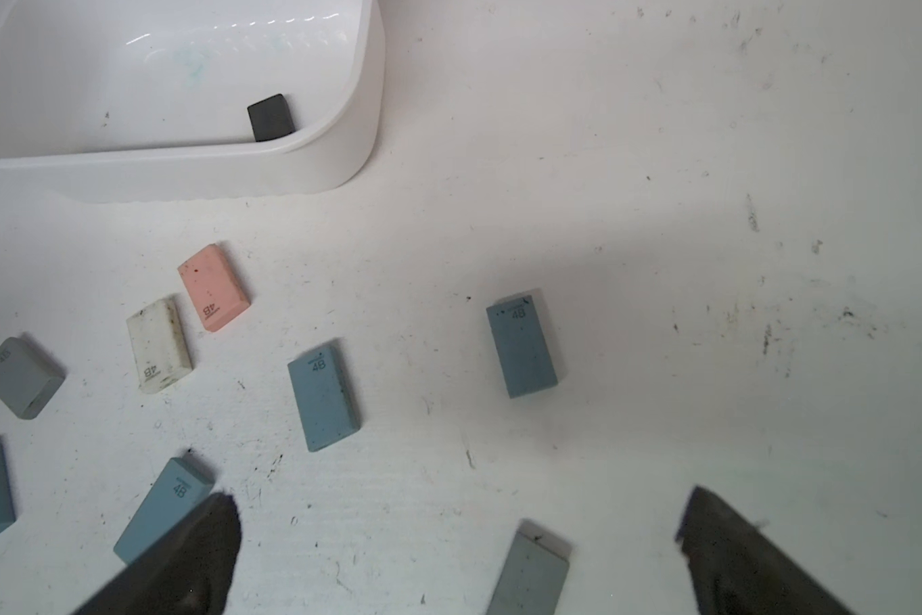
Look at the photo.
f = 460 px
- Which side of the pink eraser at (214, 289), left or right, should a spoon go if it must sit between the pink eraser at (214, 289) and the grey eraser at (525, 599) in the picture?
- right
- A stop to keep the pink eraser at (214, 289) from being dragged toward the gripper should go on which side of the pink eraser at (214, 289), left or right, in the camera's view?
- right
